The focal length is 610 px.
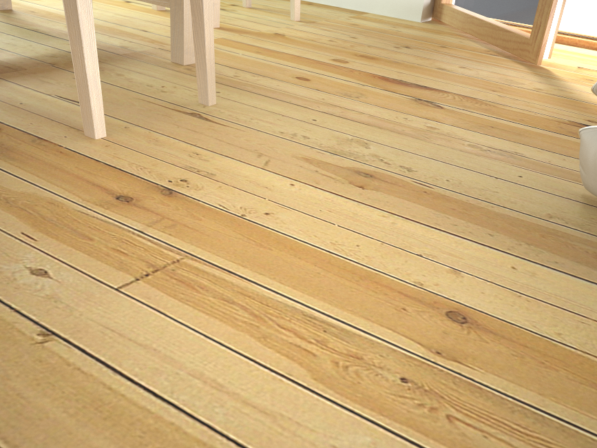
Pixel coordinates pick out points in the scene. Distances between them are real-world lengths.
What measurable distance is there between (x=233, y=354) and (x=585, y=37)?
2.54 metres

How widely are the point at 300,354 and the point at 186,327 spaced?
0.43 feet

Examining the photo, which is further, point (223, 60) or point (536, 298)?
point (223, 60)

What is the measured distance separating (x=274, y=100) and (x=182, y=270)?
31.3 inches

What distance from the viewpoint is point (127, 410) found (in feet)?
1.85

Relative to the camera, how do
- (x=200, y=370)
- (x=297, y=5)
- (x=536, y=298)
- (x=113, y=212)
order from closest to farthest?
(x=200, y=370)
(x=536, y=298)
(x=113, y=212)
(x=297, y=5)

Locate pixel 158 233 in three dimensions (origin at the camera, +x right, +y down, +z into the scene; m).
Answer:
(-0.19, 0.01, 0.85)

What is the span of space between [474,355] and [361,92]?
106 cm

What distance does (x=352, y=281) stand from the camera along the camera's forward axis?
2.58 ft

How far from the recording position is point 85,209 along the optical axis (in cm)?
90

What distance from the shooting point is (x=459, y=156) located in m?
1.24

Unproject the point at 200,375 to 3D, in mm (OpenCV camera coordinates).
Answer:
(-97, 150, 610)

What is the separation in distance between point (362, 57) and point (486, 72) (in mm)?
409

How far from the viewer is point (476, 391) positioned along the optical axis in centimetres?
62

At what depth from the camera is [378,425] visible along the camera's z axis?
22.4 inches

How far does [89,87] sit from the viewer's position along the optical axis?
1108 mm

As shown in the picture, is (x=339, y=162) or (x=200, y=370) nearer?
(x=200, y=370)

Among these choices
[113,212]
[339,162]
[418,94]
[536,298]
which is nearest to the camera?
[536,298]

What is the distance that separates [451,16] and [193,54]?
4.76 ft

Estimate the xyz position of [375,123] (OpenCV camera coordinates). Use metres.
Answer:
(0.18, -0.23, 1.38)

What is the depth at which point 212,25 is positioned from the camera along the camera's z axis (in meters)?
1.34

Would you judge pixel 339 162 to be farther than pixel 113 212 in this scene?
Yes

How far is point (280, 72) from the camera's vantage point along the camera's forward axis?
1734mm
